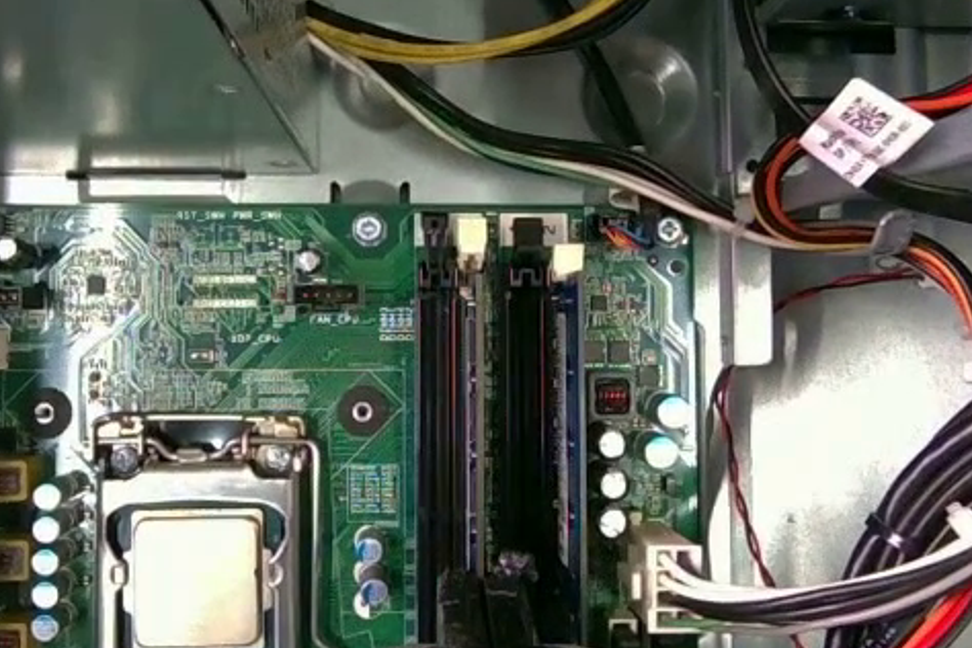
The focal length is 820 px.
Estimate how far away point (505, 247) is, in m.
0.184
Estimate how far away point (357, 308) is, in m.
0.195
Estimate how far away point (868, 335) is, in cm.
21.5
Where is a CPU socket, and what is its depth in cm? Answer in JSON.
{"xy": [210, 501], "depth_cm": 18.8}
